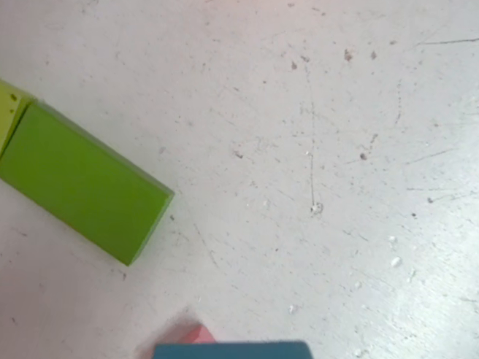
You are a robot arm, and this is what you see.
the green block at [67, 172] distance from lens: 18 cm.
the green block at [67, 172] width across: 3 cm.
